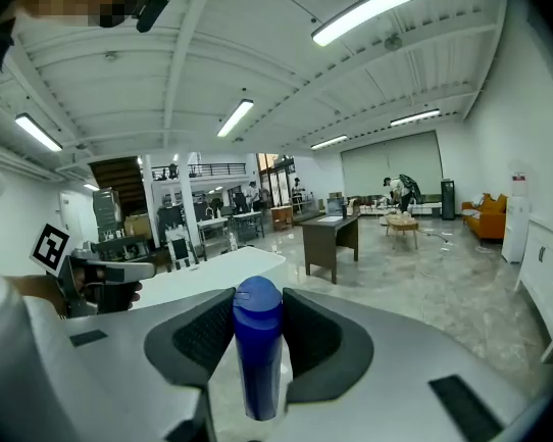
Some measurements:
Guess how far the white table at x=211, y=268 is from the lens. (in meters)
It's about 1.37 m away.

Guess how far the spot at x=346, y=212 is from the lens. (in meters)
It's about 1.97 m away.

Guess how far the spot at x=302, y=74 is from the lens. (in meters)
It's about 1.73 m away.

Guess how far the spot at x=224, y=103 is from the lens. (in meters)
It's about 2.15 m away.

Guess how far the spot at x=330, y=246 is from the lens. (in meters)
It's about 1.81 m away.

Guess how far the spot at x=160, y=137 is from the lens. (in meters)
It's about 2.54 m away.

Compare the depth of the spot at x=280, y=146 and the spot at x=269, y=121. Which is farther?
The spot at x=280, y=146 is more distant.

